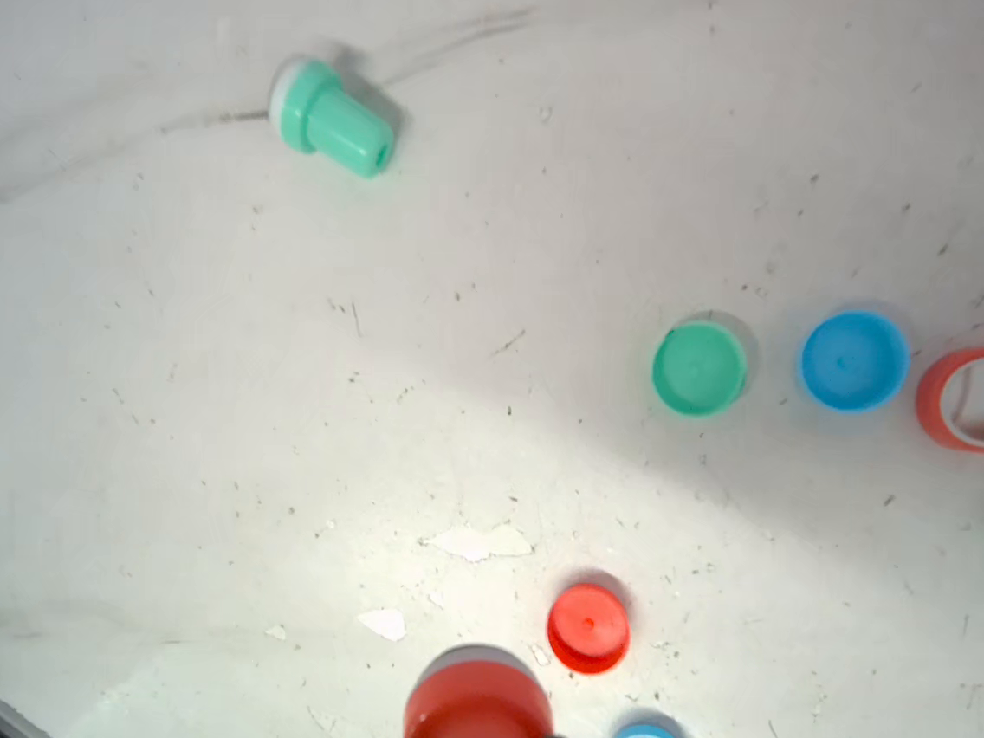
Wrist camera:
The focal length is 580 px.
Prompt: will need to grip the cap near (585,618), how wide is it
(Unit: metres) Reply in plain English.
Response: The cap near (585,618) measures 0.026 m across.

